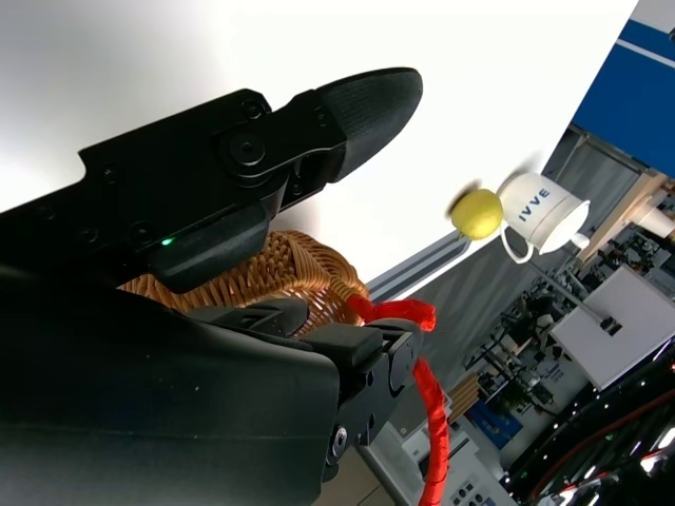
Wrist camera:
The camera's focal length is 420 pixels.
* **yellow-green apple pixel:** x=478, y=212
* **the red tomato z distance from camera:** No red tomato in this image
* **spatial distance point x=249, y=67 to point x=521, y=338:** 172.1 inches
